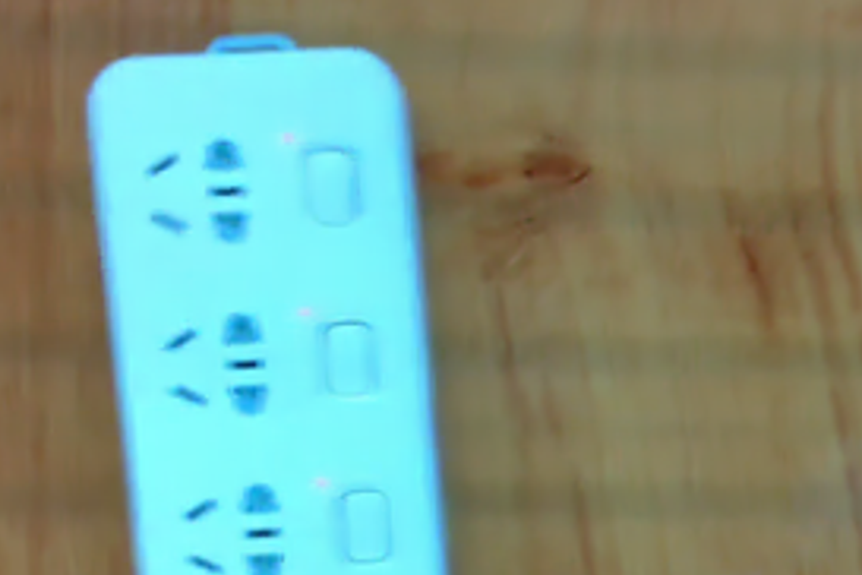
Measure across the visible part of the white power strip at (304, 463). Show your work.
True size: about 7.5 cm
Edge pixels: (127, 481), (432, 451)
Apparent size = sqrt((432 - 127)^2 + (481 - 451)^2) = 306 px
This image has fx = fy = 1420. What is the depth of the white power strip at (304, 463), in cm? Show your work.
Distance from the camera = focal length * true size / apparent size = 1420 * 7.5 / 306 = 34.8 cm
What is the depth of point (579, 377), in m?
0.387
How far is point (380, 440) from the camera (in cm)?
35.6
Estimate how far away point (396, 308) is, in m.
0.354
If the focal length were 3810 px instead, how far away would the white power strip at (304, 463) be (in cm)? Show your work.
Distance from the camera = focal length * true size / apparent size = 3810 * 7.5 / 306 = 93.4 cm
